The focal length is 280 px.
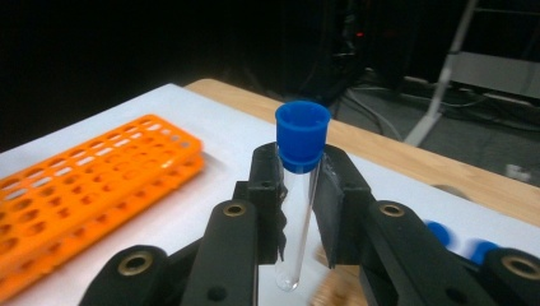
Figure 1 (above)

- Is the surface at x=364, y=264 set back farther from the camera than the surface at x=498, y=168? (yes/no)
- no
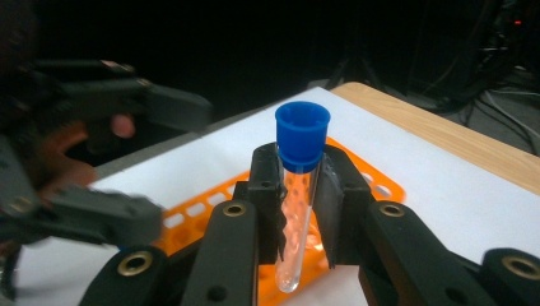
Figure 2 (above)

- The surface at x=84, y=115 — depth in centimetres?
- Measured from the camera, the surface at x=84, y=115 is 15.8 cm away.
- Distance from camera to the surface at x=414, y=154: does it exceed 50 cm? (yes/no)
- no
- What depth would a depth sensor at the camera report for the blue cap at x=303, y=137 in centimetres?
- The blue cap at x=303, y=137 has a depth from the camera of 7.1 cm.
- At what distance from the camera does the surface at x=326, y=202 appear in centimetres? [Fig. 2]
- From the lens, the surface at x=326, y=202 is about 8.3 cm away.
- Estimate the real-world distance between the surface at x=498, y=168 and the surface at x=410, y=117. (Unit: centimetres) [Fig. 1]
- A straight line from the surface at x=498, y=168 to the surface at x=410, y=117 would be 51.2 cm long.
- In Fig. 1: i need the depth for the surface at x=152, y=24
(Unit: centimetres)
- The distance between the lens and the surface at x=152, y=24 is 118.9 cm.
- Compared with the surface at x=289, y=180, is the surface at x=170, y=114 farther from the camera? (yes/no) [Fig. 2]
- yes
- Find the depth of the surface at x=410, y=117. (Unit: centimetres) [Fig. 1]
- Looking through the camera, the surface at x=410, y=117 is about 162.6 cm away.
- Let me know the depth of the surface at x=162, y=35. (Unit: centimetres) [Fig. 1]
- The range from the camera to the surface at x=162, y=35 is 124.7 cm.
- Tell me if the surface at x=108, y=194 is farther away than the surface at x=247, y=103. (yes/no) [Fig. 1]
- no
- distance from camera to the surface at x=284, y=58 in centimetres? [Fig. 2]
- The range from the camera to the surface at x=284, y=58 is 127.4 cm.
